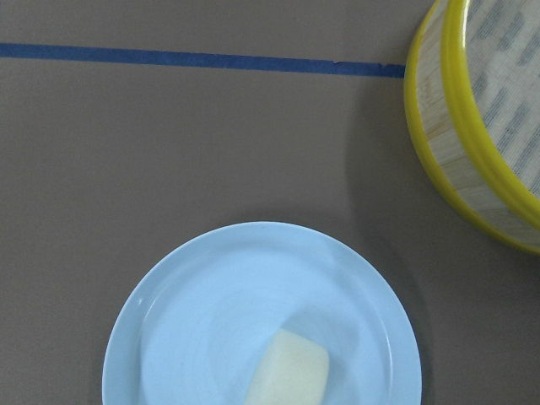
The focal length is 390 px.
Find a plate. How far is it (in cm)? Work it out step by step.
Position in the image: (194, 329)
Edge pixels: (120, 313), (405, 313)
Span in pixels = 405 - 120 = 285 px
True span: about 16.6 cm
Depth = focal length * true span / span in pixels = 390 * 16.6 / 285 = 22.7 cm
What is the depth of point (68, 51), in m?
0.263
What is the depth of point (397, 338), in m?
0.236
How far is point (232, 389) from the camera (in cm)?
24.1
